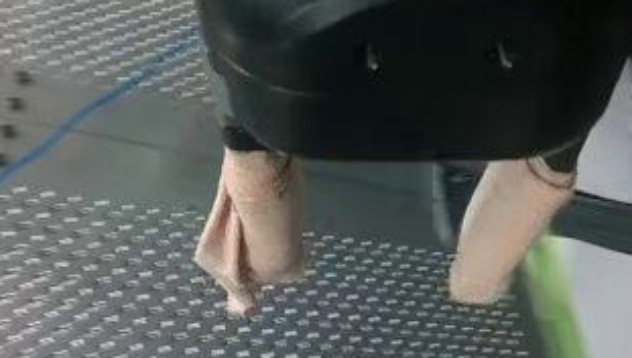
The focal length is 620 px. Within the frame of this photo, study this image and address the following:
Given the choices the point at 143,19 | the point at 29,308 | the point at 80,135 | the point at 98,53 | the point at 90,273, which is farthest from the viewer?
the point at 143,19

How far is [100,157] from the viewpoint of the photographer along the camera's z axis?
0.537 m

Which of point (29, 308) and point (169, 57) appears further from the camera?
point (169, 57)

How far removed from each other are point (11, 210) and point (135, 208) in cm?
9.0

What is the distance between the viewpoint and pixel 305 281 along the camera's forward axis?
54.0cm

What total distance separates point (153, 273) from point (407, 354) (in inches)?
8.96

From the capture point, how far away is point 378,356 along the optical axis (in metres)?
0.522

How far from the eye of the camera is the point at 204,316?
48.8 centimetres

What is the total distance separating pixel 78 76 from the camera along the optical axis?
58.0 centimetres

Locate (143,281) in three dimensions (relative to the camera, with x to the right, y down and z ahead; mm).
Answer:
(-134, 80, 486)

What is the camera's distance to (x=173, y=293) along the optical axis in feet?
1.604

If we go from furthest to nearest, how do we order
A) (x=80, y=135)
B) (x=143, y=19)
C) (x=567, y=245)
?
(x=567, y=245)
(x=143, y=19)
(x=80, y=135)

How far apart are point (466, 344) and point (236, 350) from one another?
220 mm

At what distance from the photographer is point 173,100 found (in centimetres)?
60.4

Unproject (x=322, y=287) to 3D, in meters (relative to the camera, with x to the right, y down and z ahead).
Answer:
(0.005, 0.096, 0.542)

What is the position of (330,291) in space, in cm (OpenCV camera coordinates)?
(1.3, 10.0, 54.3)

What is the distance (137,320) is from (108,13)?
32.9cm

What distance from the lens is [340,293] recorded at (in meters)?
0.546

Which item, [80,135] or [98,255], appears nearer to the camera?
[98,255]

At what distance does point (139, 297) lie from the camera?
0.477 meters

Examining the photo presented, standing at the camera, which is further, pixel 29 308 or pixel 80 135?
pixel 80 135

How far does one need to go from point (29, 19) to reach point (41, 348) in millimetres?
320

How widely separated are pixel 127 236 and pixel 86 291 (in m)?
0.057
